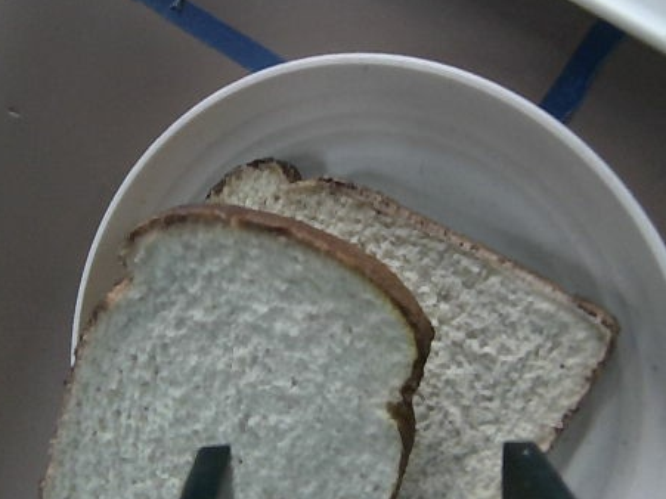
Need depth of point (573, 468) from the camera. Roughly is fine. 20 centimetres
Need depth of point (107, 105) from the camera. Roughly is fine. 27 centimetres
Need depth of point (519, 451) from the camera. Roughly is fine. 15 centimetres
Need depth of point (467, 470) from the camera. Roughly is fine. 20 centimetres
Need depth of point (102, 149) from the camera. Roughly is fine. 27 centimetres
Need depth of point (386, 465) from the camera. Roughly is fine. 19 centimetres
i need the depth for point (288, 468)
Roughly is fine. 19 centimetres
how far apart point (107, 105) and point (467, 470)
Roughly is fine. 19 centimetres
